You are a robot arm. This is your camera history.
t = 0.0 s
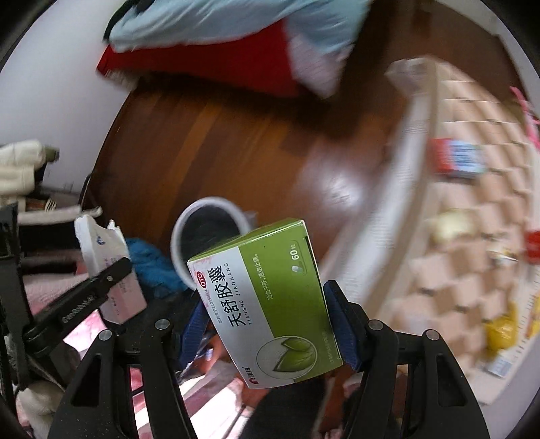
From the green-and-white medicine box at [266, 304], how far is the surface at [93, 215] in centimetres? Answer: 92.9
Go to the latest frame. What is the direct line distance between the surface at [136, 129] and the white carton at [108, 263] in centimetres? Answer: 139.9
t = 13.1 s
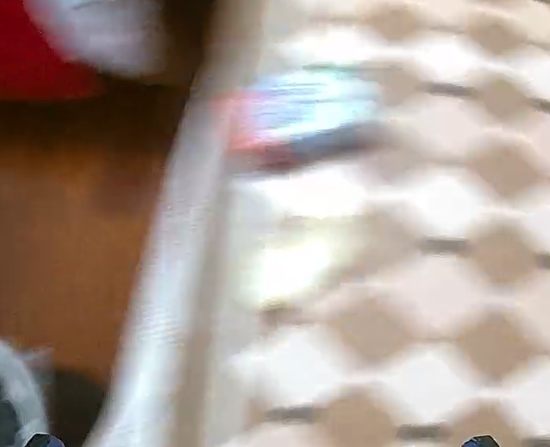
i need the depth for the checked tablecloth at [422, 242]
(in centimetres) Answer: 31.2
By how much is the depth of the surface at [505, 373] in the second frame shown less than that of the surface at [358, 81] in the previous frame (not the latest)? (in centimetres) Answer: 40.3
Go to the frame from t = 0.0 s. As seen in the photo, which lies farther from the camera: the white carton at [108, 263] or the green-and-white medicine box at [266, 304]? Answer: white carton
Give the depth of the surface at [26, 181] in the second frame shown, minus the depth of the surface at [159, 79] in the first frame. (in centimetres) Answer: -14.5
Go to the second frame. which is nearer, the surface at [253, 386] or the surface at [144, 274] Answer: surface at [253, 386]
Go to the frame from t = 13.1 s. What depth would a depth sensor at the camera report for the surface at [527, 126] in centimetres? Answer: 32.2
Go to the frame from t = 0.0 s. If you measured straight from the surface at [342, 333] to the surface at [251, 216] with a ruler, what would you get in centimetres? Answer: 47.8
